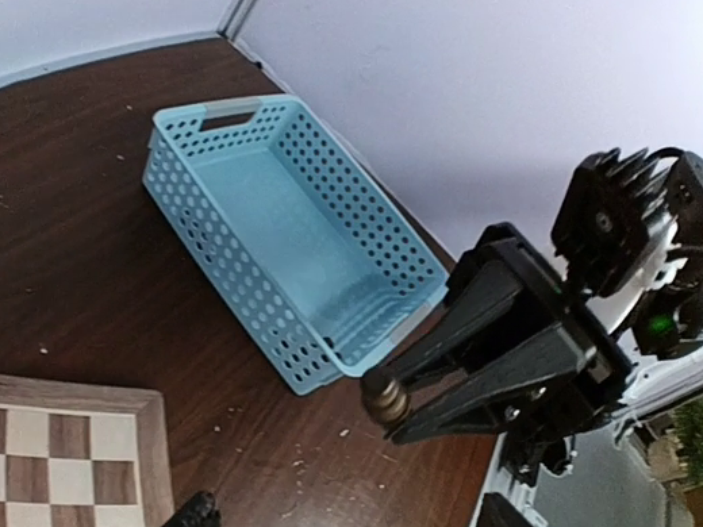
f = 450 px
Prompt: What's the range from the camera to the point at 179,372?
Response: 34.6 cm

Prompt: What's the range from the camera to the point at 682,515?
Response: 94.6 cm

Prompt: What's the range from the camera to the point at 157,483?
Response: 26.5 cm

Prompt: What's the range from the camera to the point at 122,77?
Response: 49.0 cm

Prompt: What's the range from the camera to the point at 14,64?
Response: 39.5 cm

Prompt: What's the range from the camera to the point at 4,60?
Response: 37.7 cm

